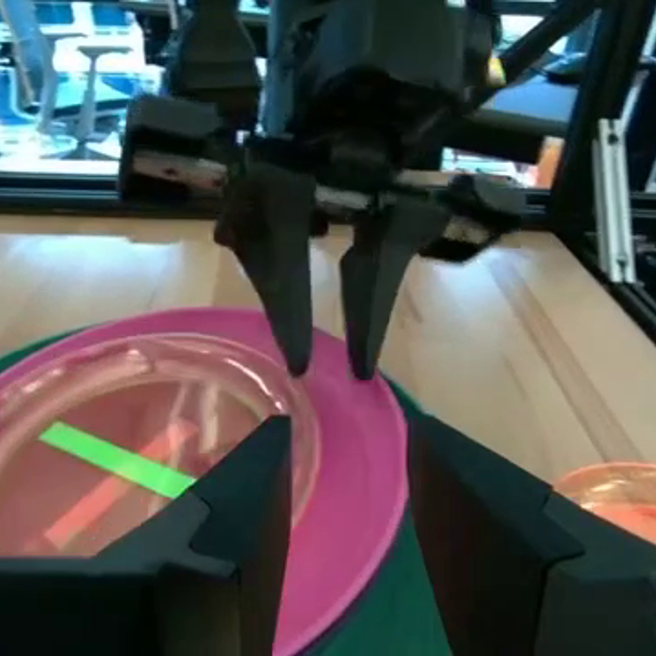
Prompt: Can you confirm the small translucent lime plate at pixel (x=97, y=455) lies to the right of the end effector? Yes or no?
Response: No

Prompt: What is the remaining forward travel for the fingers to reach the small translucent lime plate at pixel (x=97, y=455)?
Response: 12.5 cm

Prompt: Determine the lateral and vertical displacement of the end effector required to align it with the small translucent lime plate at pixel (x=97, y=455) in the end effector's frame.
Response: Left: 9.5 cm, then down: 8.1 cm

